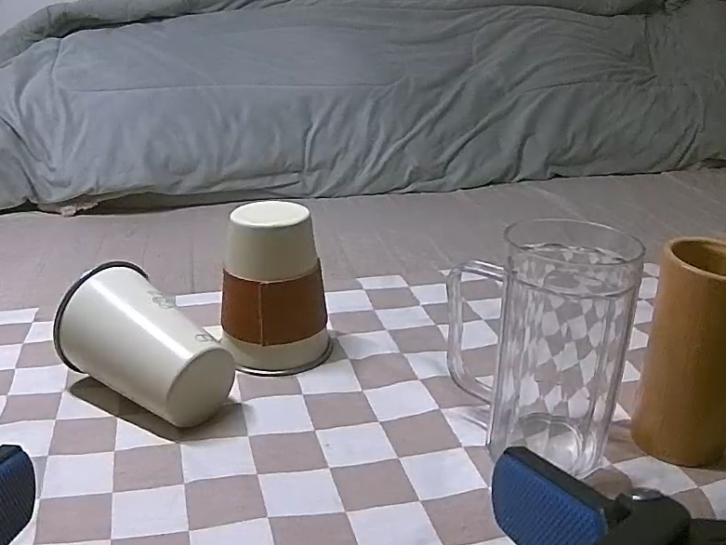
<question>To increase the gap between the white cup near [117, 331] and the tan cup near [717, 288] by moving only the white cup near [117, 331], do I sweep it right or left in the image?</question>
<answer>left</answer>
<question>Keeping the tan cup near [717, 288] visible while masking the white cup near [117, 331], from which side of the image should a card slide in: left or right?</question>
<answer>left</answer>
